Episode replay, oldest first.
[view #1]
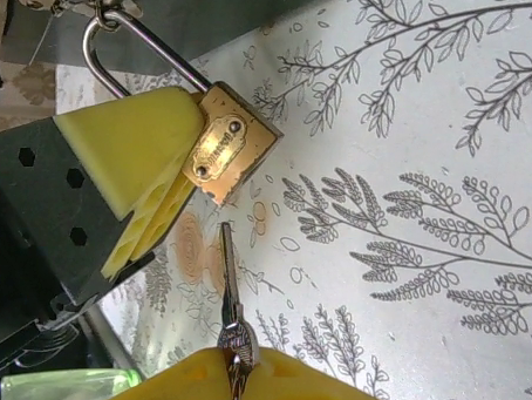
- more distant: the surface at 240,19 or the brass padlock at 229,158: The surface at 240,19
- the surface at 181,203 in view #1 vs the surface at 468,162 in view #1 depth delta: 6cm
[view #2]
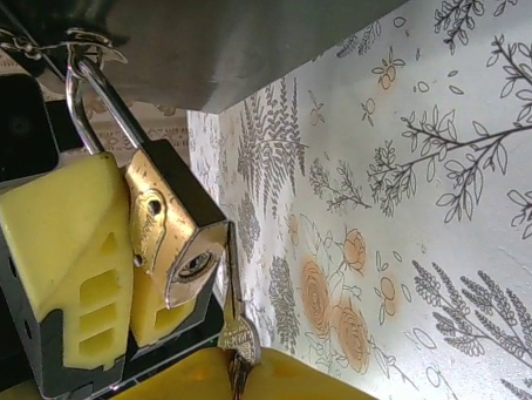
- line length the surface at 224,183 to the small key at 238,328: 36cm
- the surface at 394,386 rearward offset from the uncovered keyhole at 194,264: 7cm
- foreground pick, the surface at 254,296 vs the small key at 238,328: The small key at 238,328
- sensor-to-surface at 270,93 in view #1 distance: 18cm
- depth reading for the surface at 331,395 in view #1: 7cm
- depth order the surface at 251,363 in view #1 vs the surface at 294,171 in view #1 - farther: The surface at 294,171 in view #1
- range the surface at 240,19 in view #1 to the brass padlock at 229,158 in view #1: 6cm
